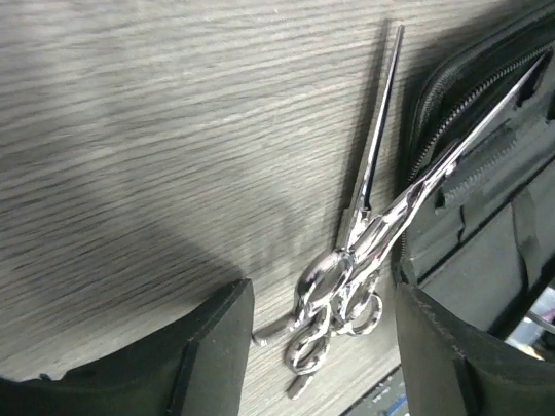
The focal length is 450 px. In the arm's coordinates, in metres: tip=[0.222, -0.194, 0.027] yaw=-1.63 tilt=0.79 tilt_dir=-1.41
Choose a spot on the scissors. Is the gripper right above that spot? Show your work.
Scissors: pixel (337, 301)
Where the gripper would land: (284, 260)
Error right in the image ≈ 0.021 m
Error up in the image ≈ -0.034 m
Image right, in the arm's axes = (cos(yaw), sin(yaw)) = (cos(-1.63), sin(-1.63)) = (-0.059, -0.998)
Image up, in the arm's axes = (-sin(yaw), cos(yaw)) = (0.998, -0.059)
Move = error right × image right + error up × image up = 0.021 × (-0.059, -0.998) + (-0.034) × (0.998, -0.059) = (-0.035, -0.019) m
Target = tip + move = (0.222, -0.194) + (-0.035, -0.019) = (0.187, -0.213) m
Distance to move = √((-0.035)² + (-0.019)²) = 0.040 m
Lined up (within 0.02 m)? 0.040 ≥ 0.02, so no
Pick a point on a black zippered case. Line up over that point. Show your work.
Black zippered case: pixel (513, 217)
Where the gripper would land: (284, 260)
Error right in the image ≈ 0.195 m
Error up in the image ≈ -0.086 m, after correcting for the viewing angle (in raw pixels, the point is above the landing spot)
Image right, in the arm's axes = (cos(yaw), sin(yaw)) = (cos(-1.63), sin(-1.63)) = (-0.059, -0.998)
Image up, in the arm's axes = (-sin(yaw), cos(yaw)) = (0.998, -0.059)
Move = error right × image right + error up × image up = 0.195 × (-0.059, -0.998) + (-0.086) × (0.998, -0.059) = (-0.097, -0.190) m
Target = tip + move = (0.222, -0.194) + (-0.097, -0.190) = (0.125, -0.384) m
Distance to move = √((-0.097)² + (-0.190)²) = 0.213 m
Lined up already (within 0.02 m)? 0.213 ≥ 0.02, so no
